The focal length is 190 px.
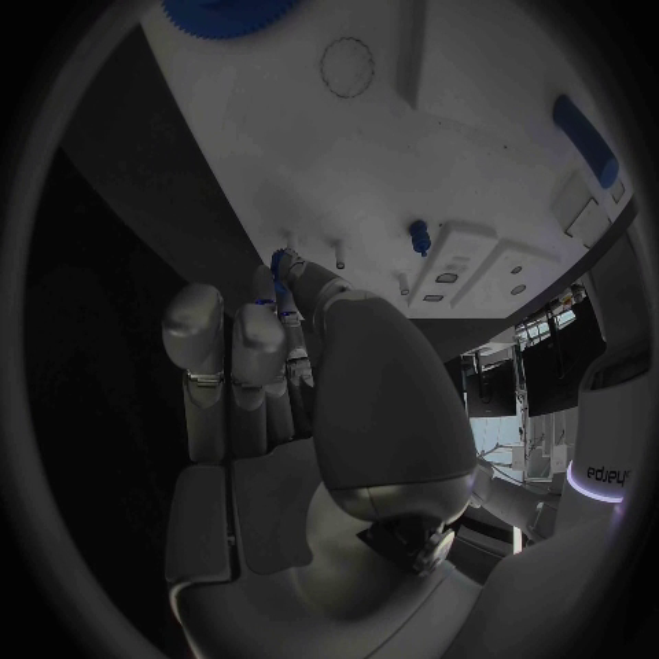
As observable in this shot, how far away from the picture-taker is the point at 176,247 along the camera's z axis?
145 mm

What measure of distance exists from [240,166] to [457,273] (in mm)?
198

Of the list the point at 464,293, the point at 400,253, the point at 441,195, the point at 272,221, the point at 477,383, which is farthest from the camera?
the point at 477,383

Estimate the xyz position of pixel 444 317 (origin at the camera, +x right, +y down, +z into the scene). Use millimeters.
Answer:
(192, -15, 262)

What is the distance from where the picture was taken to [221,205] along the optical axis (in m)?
0.112

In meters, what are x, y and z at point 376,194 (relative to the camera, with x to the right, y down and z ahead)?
(0.033, -0.071, 0.105)

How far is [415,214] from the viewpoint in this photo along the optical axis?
11.5cm

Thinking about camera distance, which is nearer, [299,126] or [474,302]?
[299,126]

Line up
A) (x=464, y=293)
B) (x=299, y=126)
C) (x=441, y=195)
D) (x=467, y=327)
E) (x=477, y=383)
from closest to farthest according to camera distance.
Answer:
(x=299, y=126) → (x=441, y=195) → (x=464, y=293) → (x=467, y=327) → (x=477, y=383)

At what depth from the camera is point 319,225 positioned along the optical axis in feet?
0.431

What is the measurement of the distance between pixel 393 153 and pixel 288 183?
64 millimetres

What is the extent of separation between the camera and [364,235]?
138 millimetres

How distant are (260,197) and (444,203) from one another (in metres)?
0.127

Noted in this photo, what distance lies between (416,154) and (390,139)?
1.7cm

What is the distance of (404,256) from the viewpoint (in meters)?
0.154

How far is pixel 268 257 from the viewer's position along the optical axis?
16.2 cm

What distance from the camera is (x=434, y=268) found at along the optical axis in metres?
0.151

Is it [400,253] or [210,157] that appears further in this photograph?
[400,253]

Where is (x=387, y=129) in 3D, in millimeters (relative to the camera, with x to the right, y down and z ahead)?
(32, -82, 70)

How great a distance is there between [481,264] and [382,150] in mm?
141

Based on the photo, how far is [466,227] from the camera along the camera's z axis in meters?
0.111

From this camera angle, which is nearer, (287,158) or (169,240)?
(287,158)

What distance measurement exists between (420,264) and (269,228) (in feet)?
0.456
